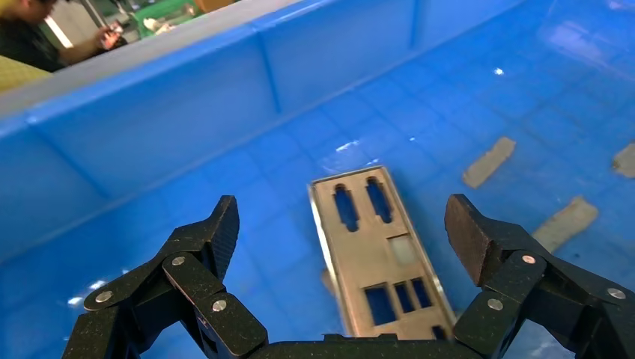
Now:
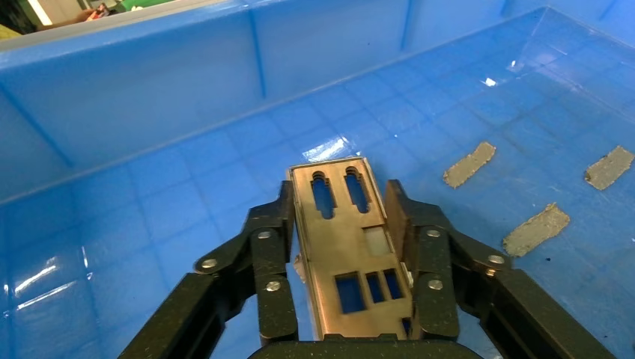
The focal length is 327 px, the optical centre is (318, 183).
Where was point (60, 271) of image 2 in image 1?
hidden
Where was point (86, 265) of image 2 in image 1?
hidden
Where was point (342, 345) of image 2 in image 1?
on the gripper
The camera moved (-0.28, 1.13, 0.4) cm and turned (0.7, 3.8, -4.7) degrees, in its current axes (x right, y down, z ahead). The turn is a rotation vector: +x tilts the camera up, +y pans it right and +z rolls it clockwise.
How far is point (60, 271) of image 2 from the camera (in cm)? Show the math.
Match in image 1: hidden, so can't triangulate
Depth by eye ≈ 18.9 cm
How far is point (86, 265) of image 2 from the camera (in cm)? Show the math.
Match in image 1: hidden, so can't triangulate
Depth by eye ≈ 19.1 cm
